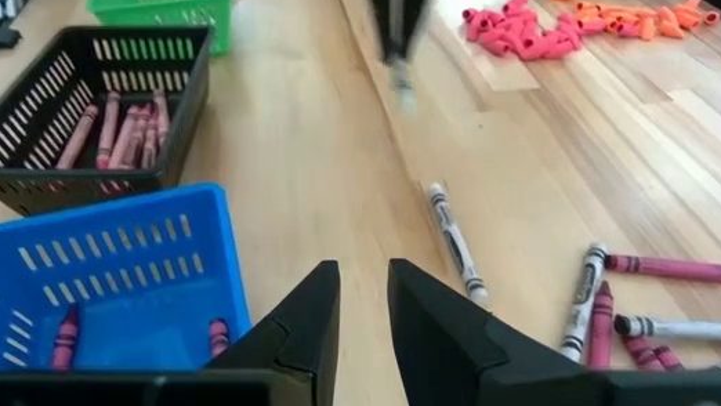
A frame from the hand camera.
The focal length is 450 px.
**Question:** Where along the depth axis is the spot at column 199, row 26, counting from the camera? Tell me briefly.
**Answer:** The camera is 12 inches from the spot at column 199, row 26.

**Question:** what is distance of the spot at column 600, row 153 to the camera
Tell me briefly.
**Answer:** Around 13 inches.

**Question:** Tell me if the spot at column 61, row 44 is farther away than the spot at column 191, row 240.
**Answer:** yes

